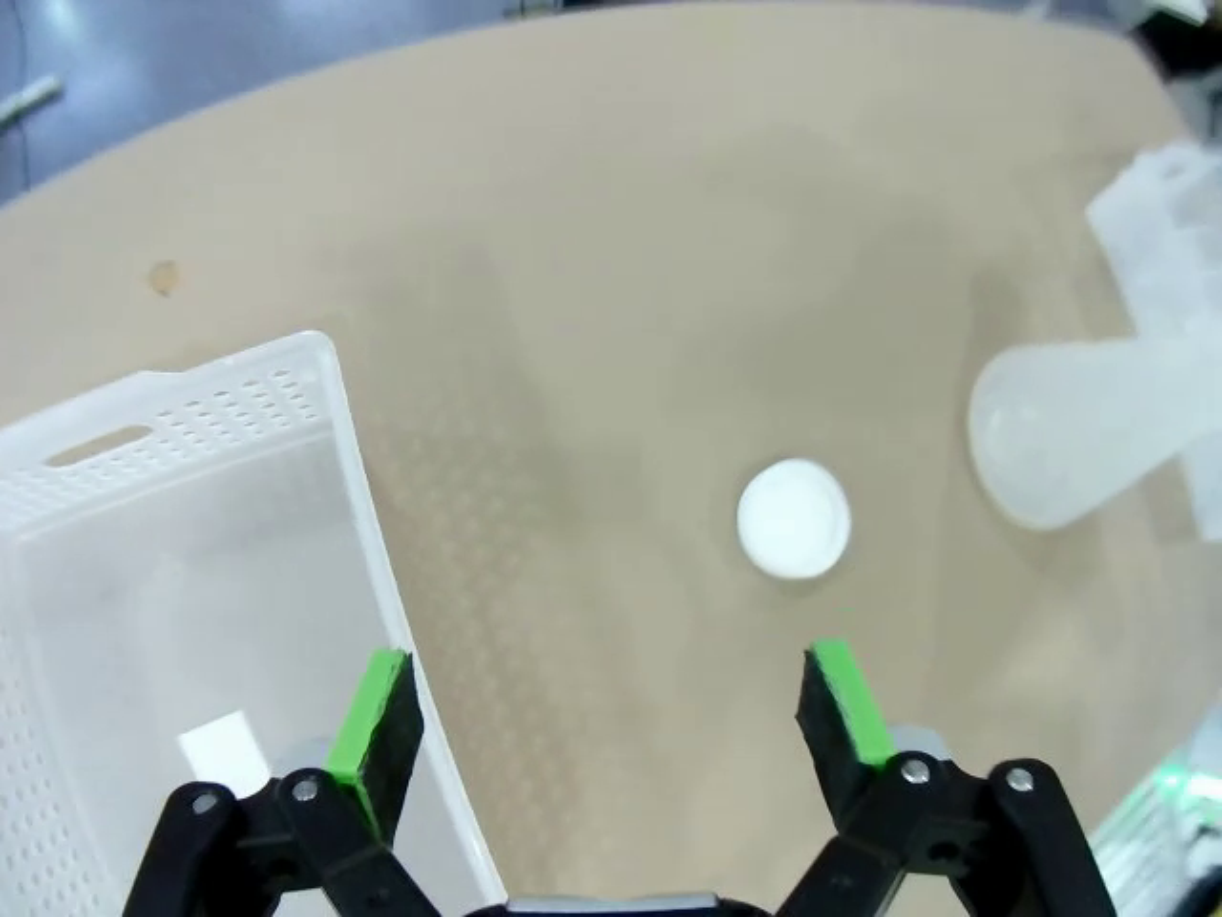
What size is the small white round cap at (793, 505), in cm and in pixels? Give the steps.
Actual span ≈ 5.6 cm
Edges: (793, 459), (793, 579)
Span in the image = 579 − 459 = 120 px
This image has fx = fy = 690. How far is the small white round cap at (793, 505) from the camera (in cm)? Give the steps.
Depth = focal length × actual span / span in the image = 690 × 5.6 / 120 = 32.2 cm
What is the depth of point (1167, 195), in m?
0.338
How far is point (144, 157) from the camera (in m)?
0.290
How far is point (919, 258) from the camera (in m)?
0.366
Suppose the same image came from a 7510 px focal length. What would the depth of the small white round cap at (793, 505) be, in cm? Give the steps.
Depth = focal length × actual span / span in the image = 7510 × 5.6 / 120 = 350.5 cm
